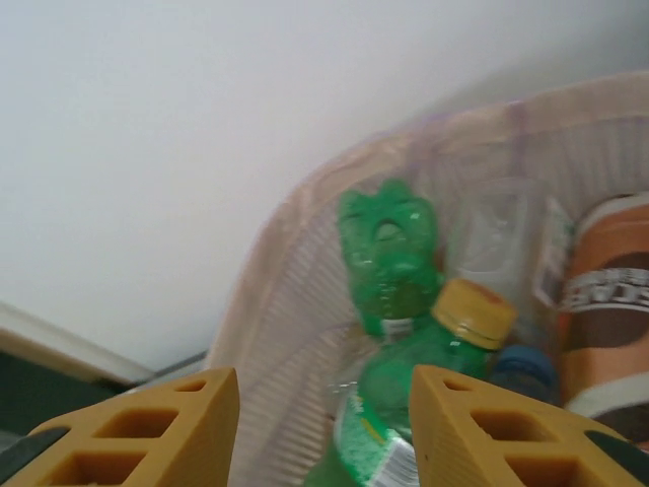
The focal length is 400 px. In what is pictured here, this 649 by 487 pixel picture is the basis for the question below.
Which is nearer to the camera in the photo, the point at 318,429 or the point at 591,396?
the point at 591,396

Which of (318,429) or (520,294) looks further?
(318,429)

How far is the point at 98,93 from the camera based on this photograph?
1.286 feet

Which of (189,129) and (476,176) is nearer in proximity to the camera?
(476,176)

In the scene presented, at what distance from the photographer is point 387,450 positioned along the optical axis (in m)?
0.163

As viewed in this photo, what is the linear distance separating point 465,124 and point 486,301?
0.102 m

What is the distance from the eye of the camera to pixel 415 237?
22.2 centimetres

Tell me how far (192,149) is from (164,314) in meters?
0.338

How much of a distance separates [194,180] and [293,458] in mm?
342

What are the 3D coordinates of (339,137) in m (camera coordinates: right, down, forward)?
(0.019, -0.116, 0.448)

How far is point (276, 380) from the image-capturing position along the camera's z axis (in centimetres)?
24.2

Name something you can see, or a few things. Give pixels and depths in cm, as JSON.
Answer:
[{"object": "crushed green bottle", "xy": [385, 253], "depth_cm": 22.2}, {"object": "bin", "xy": [288, 233], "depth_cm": 25.6}, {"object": "yellow cap", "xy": [474, 314], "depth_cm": 16.4}, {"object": "orange-labelled bottle", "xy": [614, 294], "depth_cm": 16.8}]

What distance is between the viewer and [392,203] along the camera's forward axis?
0.753 feet

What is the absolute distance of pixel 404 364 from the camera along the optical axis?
17.8 centimetres

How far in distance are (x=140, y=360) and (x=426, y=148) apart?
74.3cm

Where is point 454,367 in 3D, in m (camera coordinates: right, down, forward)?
(0.056, 0.053, 0.167)

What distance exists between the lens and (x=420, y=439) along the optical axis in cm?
8.6

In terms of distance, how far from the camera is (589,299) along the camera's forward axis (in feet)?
0.575
